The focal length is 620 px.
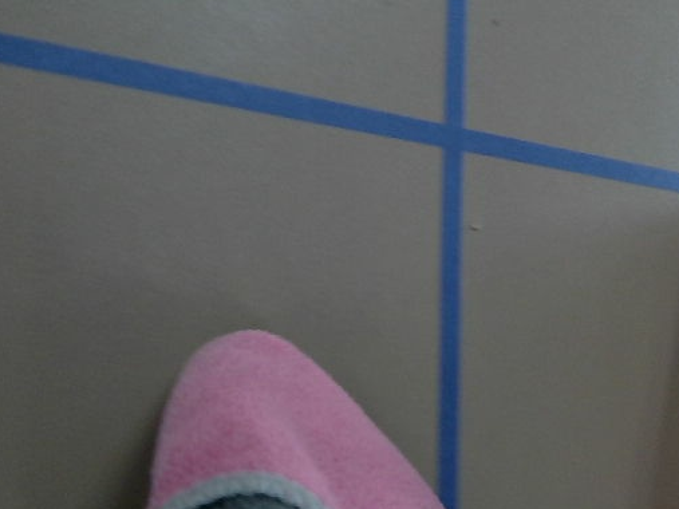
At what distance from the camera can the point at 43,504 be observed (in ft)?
0.631

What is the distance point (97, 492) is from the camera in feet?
0.651

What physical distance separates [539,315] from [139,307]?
171 millimetres

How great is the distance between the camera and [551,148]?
28.7 centimetres

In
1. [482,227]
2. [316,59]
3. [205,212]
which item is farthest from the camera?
[482,227]

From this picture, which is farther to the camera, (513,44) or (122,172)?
(513,44)

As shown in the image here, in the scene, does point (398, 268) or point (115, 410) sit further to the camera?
point (398, 268)

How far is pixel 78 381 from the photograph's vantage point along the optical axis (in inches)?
7.89

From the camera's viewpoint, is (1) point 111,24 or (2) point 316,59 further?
(2) point 316,59

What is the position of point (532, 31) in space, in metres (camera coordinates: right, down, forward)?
(0.089, -0.102, 0.289)

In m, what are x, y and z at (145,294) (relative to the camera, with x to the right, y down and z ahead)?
(-0.066, 0.014, 0.211)

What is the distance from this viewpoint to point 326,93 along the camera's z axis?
0.245 metres

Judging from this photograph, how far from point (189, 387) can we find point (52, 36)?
0.125 m

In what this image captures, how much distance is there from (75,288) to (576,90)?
237 millimetres

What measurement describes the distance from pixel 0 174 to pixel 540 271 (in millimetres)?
217

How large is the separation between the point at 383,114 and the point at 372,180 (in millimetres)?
28

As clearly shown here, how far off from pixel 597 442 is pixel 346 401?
0.452ft

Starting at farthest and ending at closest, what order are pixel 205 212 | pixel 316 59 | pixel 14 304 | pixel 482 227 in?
pixel 482 227 → pixel 316 59 → pixel 205 212 → pixel 14 304

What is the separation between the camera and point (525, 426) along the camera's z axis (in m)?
0.268

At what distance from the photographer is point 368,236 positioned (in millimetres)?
246

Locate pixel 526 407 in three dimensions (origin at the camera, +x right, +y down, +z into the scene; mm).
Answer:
(82, 67, 269)

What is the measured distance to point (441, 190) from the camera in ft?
0.859

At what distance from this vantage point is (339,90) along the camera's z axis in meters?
0.247
